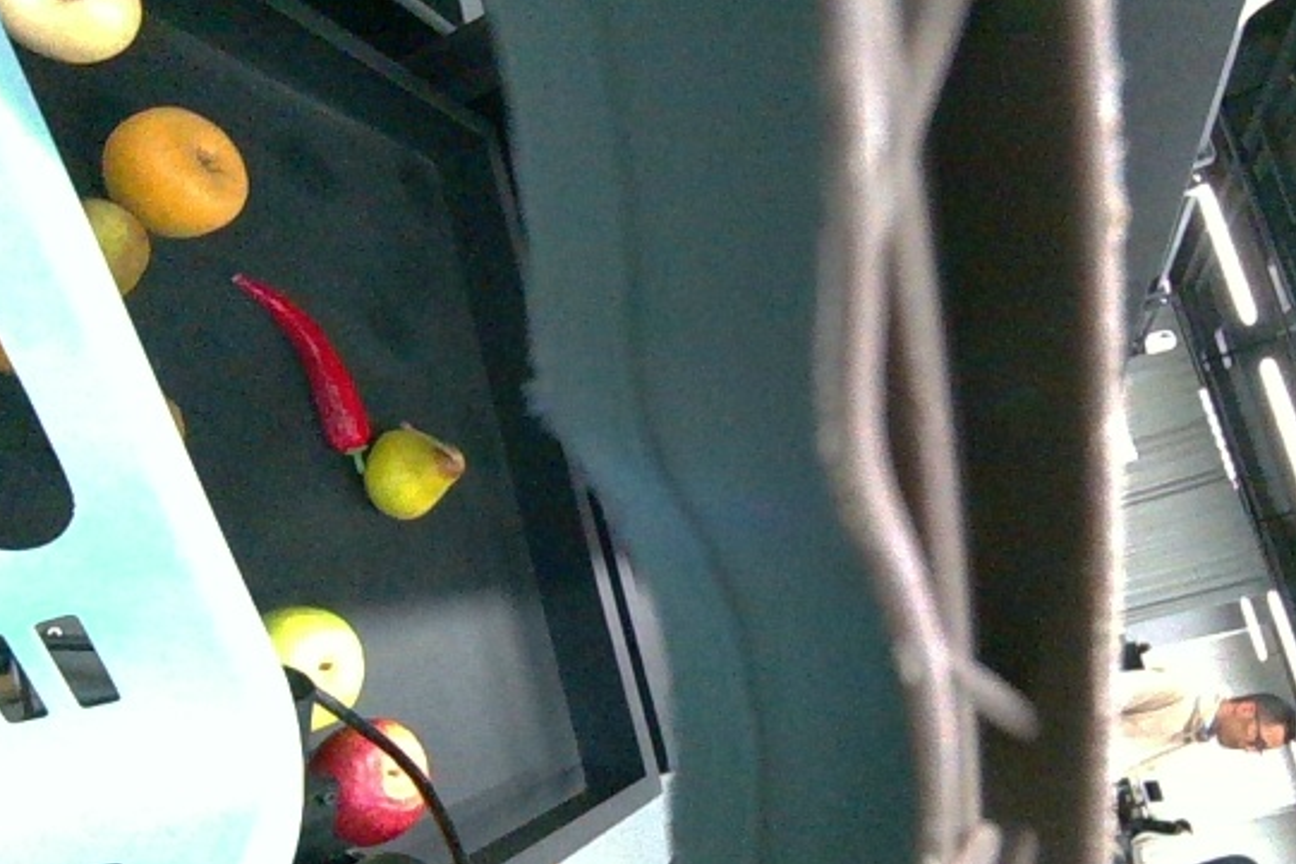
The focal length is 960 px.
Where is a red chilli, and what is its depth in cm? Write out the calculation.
Position in the image: (336, 393)
Edges: (266, 282), (362, 448)
Apparent span = √((362 − 266)² + (448 − 282)²) = 192 px
Actual span ≈ 13.6 cm
Depth = focal length × actual span ÷ apparent span = 960 × 13.6 ÷ 192 = 68.0 cm
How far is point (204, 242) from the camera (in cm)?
65.8
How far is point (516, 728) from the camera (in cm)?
82.9
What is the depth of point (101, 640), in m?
0.21
